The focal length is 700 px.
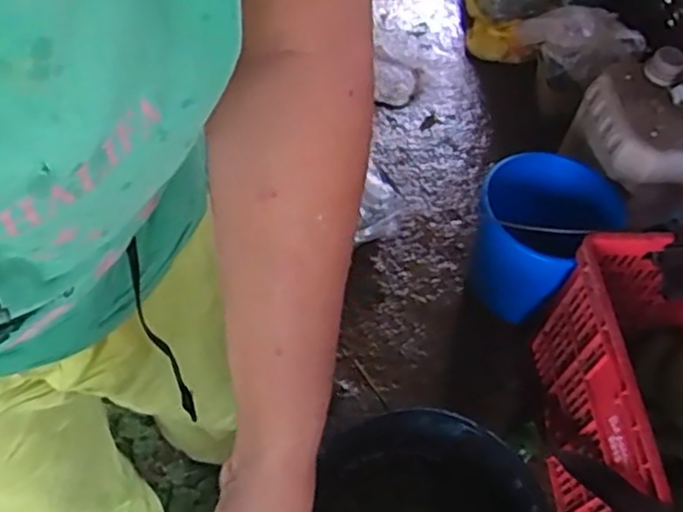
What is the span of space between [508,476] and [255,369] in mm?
655

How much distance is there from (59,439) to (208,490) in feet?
1.821

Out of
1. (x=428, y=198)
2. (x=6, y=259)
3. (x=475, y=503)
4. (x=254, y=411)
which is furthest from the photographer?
(x=428, y=198)

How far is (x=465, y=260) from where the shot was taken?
1462 millimetres

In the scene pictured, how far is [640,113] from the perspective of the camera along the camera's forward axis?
1338 mm

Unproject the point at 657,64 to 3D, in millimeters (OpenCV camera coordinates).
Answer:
(617, -375, 1345)

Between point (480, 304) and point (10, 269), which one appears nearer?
point (10, 269)

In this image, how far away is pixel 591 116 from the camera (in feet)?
4.489

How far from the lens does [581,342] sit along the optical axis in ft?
3.653

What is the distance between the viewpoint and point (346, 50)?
0.320 meters

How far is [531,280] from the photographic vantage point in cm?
125.4

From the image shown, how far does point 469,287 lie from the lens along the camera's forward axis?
4.703ft

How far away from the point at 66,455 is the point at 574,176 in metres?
0.990

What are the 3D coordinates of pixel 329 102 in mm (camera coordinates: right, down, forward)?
(-5, -70, 319)

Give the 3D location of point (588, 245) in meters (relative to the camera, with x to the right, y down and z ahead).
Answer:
(0.385, -0.017, 1.075)

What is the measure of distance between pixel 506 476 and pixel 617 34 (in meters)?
1.277

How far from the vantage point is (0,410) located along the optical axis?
1.787 feet

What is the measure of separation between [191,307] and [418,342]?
0.803 m

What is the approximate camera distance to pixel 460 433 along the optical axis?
93.9 cm

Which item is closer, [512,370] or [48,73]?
[48,73]

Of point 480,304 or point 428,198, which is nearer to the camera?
point 480,304

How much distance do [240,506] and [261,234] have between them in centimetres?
13.6

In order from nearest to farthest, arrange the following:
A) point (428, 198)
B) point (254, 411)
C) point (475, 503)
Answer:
point (254, 411) → point (475, 503) → point (428, 198)
